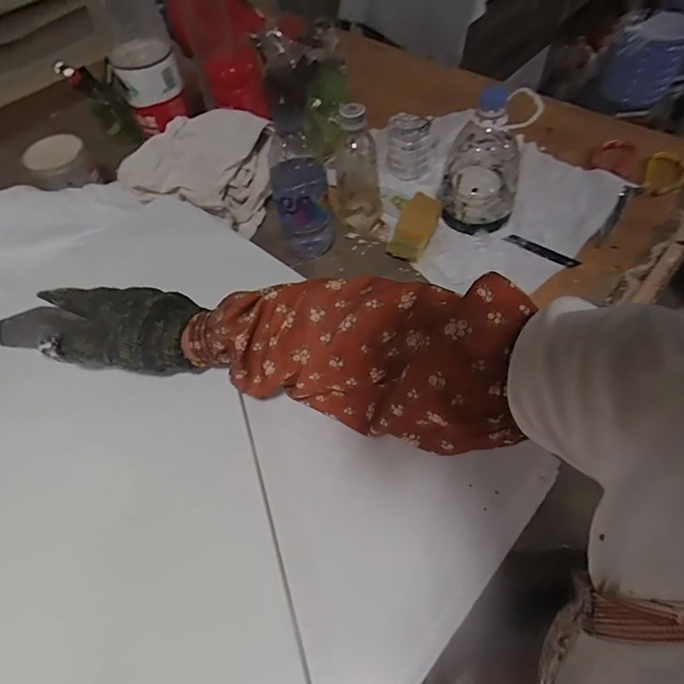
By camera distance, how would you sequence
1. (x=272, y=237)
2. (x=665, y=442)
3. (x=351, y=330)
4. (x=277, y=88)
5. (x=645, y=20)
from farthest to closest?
(x=645, y=20) → (x=277, y=88) → (x=272, y=237) → (x=351, y=330) → (x=665, y=442)

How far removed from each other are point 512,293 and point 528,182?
449mm

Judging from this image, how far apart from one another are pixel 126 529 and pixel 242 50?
0.766 metres

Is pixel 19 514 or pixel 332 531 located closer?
pixel 332 531

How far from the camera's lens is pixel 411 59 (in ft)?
2.975

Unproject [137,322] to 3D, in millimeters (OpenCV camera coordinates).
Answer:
(-171, -17, 380)

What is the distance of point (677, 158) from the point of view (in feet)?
2.133

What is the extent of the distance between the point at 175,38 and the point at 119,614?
3.036 ft

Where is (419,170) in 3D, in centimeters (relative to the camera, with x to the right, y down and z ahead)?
(11.8, -25.9, 68.7)

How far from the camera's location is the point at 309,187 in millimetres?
532

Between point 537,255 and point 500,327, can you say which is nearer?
point 500,327

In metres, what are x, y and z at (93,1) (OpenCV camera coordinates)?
(-0.321, -0.441, 0.589)

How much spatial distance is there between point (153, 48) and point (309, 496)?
2.120 ft

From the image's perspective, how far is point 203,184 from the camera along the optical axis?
2.036ft

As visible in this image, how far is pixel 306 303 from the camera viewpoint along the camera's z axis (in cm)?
33.5

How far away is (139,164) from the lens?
61.8 centimetres

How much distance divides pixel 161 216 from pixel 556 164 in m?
0.567

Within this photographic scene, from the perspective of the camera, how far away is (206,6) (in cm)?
68.1

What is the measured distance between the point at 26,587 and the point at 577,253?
0.850 metres

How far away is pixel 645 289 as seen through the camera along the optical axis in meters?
0.563

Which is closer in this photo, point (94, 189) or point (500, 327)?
point (500, 327)

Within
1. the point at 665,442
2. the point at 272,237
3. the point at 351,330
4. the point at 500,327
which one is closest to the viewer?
the point at 665,442

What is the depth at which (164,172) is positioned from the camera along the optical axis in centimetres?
61.8
